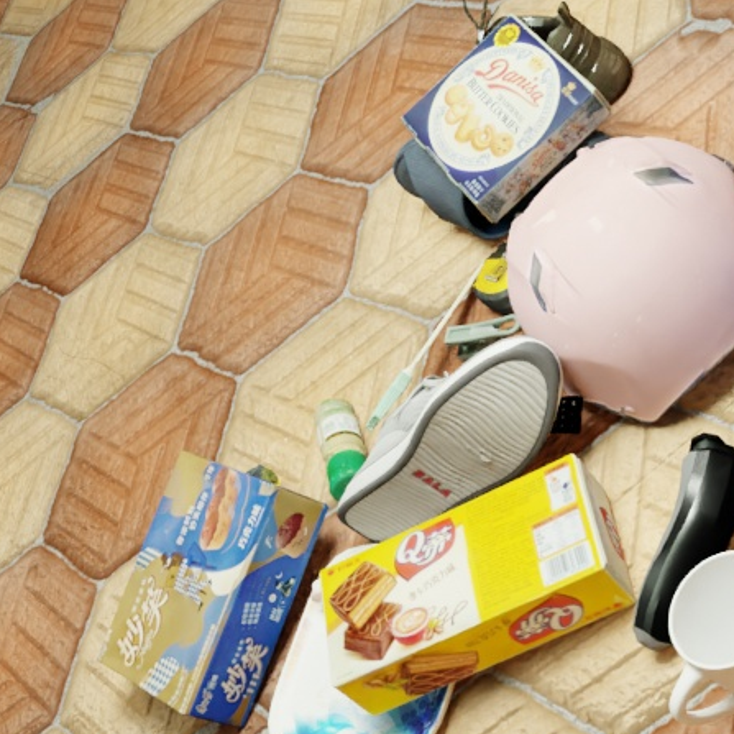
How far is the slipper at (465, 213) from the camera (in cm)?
140.3
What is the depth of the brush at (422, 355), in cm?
135.9
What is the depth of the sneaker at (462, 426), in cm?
124.6
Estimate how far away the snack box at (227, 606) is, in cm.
132.1
